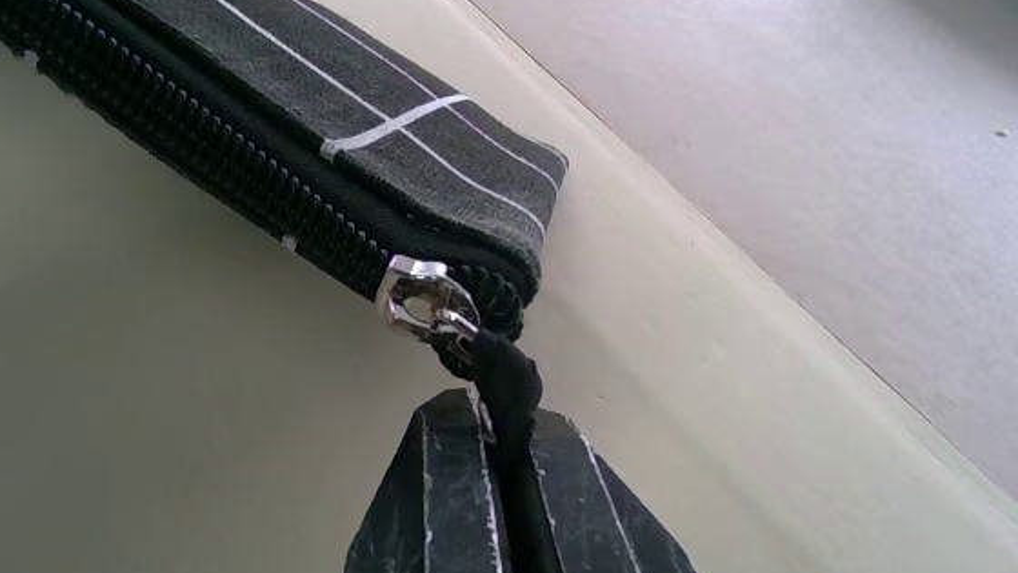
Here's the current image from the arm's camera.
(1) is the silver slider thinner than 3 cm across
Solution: yep
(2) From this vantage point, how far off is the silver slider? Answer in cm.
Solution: 8.9 cm
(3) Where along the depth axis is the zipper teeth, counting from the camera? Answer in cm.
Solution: 8.7 cm
